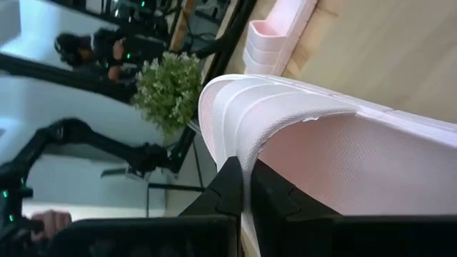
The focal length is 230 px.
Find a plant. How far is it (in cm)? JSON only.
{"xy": [168, 83], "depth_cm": 47.1}
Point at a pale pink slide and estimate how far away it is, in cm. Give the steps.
Position in the image: (275, 32)
Opposite edges: (249, 21), (296, 44)
Apparent span = √((296 - 249)² + (44 - 21)²) = 52 px
True span ≈ 9.1 cm
Distance from the camera = focal length · true span / apparent span = 230 · 9.1 / 52 = 40.2 cm
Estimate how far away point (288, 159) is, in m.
0.147
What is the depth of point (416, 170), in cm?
12.3
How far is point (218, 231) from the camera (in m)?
0.035
